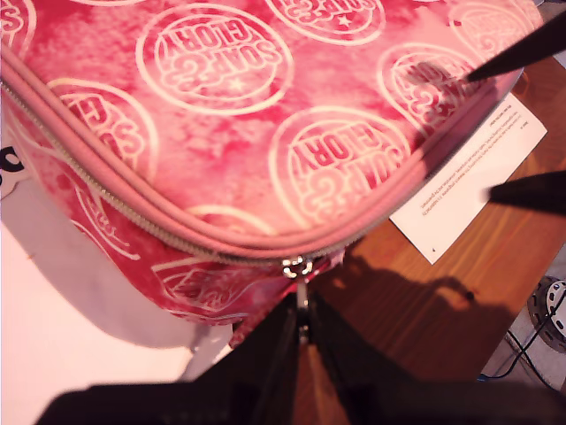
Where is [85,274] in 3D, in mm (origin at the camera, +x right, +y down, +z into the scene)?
(-104, 29, 204)

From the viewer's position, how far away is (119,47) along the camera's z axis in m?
0.144

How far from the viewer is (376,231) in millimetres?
276

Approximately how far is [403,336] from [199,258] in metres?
0.169

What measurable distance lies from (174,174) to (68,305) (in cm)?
11.5

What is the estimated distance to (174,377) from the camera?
0.660 feet

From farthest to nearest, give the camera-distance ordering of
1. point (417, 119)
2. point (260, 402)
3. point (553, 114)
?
point (553, 114)
point (417, 119)
point (260, 402)

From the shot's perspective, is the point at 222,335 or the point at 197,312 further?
the point at 222,335

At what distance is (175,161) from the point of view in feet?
0.422

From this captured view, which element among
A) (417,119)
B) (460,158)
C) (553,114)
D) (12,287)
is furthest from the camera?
(553,114)

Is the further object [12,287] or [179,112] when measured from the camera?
[12,287]

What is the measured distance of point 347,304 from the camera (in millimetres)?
247

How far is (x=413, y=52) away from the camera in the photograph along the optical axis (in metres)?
0.174

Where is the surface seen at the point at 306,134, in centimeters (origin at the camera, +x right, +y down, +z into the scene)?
(0.6, -3.0, 14.4)

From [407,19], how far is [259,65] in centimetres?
7.8

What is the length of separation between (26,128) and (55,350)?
0.105 meters

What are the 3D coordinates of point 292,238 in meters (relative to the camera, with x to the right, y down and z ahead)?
(0.001, 0.007, 0.126)

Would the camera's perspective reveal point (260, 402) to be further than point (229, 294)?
No

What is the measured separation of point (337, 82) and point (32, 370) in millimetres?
185

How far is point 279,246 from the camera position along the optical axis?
0.124 m

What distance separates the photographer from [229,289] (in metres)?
0.153

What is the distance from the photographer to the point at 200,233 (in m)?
0.120

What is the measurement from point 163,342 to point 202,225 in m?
0.111
